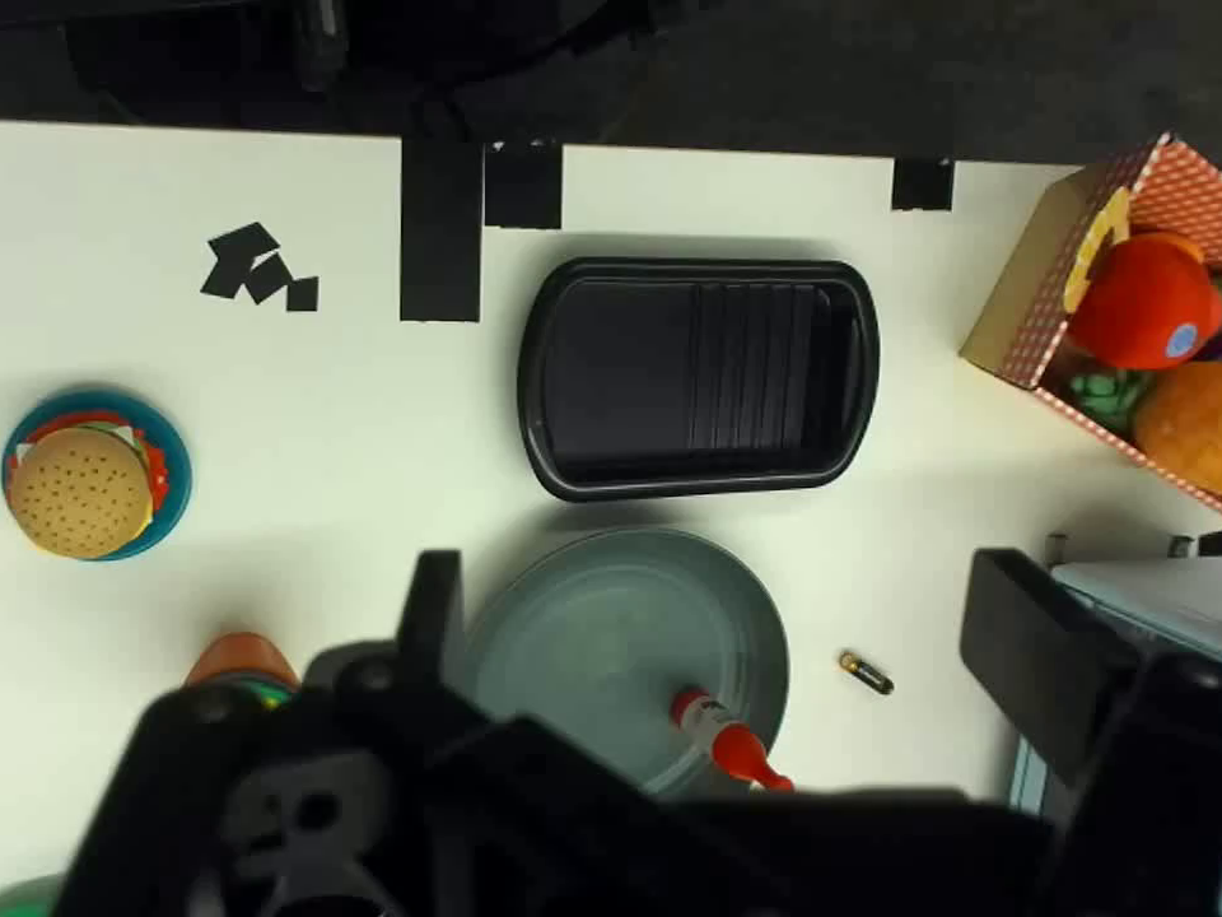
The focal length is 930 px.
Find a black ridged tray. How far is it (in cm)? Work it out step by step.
Location: (699, 376)
Endpoints: (697, 259), (697, 494)
Span in pixels = 494 − 259 = 235 px
Real span ≈ 15.1 cm
Depth = focal length × real span ÷ span in pixels = 930 × 15.1 ÷ 235 = 59.8 cm
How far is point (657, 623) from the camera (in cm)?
65.2
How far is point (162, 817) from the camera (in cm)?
9.1
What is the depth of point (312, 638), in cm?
60.0
